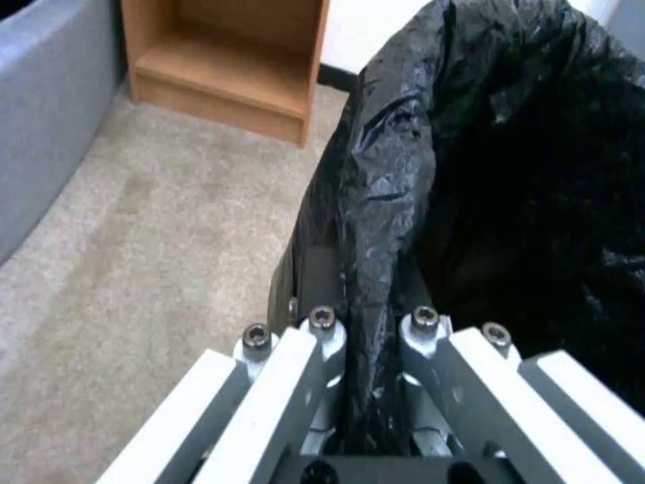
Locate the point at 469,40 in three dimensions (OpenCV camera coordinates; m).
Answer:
(0.067, -0.068, 0.149)

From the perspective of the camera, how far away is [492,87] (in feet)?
0.543

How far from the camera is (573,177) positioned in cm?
19.3

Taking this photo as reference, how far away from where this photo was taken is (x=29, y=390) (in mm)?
360

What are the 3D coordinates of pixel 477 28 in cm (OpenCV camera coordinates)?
(7.0, -7.2, 14.8)

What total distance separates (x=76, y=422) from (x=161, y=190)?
1.062 feet

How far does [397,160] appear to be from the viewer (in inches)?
4.24

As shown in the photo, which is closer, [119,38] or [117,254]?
[117,254]

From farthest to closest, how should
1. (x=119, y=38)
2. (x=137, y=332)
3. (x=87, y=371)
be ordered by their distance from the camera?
(x=119, y=38) → (x=137, y=332) → (x=87, y=371)

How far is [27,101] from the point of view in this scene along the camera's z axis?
43.5 centimetres

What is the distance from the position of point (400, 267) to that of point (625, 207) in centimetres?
17.4

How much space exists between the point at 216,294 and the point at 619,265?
17.80 inches

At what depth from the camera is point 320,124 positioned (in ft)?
2.882

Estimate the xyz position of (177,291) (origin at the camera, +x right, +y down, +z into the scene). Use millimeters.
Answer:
(-213, 56, 479)

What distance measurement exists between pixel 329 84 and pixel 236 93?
39.6cm

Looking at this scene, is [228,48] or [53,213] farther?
[228,48]

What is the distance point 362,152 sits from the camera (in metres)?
0.110

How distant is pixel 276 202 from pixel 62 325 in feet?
1.192

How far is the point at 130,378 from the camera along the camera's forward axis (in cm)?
39.3

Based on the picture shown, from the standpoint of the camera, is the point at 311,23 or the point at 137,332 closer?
the point at 137,332

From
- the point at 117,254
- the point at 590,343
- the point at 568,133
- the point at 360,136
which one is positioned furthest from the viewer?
the point at 117,254

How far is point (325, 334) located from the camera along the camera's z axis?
88 millimetres

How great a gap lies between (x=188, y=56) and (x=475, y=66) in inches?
30.40
